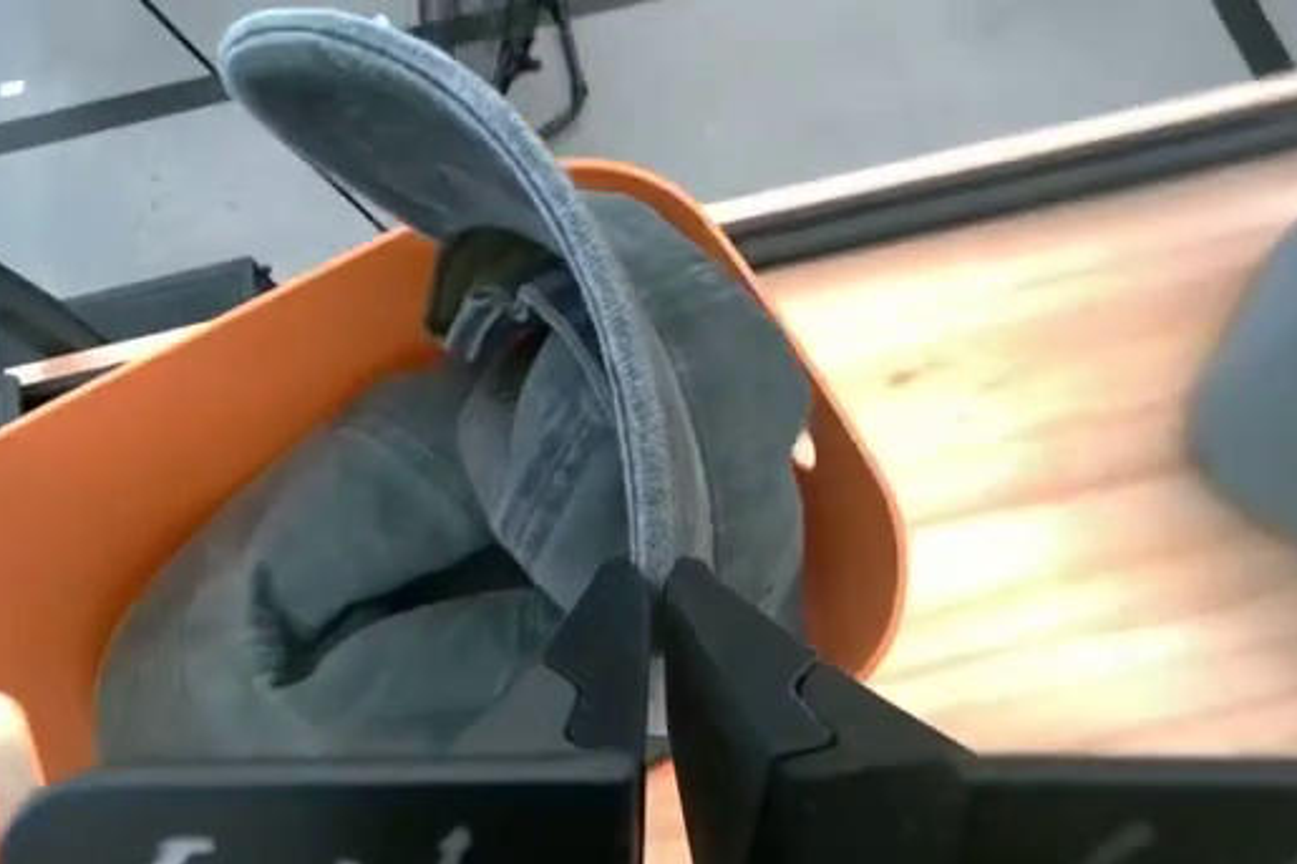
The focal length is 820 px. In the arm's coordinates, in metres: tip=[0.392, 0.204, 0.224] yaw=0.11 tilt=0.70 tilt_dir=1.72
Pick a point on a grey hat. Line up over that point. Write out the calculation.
Grey hat: at (341, 620)
Where the gripper would land: (631, 707)
Gap right in the picture: about -0.098 m
Gap up in the picture: about 0.025 m
Picture right, in the arm's axes = (cos(yaw), sin(yaw)) = (cos(0.11), sin(0.11)) = (0.994, 0.110)
Picture up, in the arm's axes = (-sin(yaw), cos(yaw)) = (-0.110, 0.994)
Move = gap right * picture right + gap up * picture up = -0.098 * (0.994, 0.110) + 0.025 * (-0.110, 0.994) = (-0.100, 0.014) m
Goal = tip + move = (0.392, 0.204) + (-0.100, 0.014) = (0.292, 0.218) m
Distance to move = sqrt((-0.100)^2 + 0.014^2) = 0.101 m
Lined up before the move (within 0.02 m)? 0.101 >= 0.02, so no
